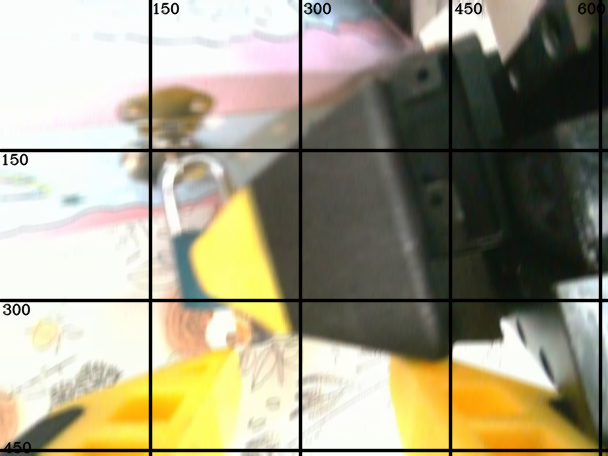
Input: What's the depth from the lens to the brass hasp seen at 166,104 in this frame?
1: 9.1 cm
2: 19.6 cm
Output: 1
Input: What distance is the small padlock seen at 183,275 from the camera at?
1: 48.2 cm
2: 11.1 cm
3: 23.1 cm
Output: 2
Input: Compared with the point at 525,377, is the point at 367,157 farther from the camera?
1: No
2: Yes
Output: 1
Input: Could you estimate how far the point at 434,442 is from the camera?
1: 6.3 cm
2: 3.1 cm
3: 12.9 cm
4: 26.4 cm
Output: 1
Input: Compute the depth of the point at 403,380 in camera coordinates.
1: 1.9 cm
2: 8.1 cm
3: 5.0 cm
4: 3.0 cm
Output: 2
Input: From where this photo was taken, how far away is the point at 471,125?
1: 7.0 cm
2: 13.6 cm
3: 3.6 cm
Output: 1
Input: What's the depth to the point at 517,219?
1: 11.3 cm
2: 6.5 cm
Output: 2
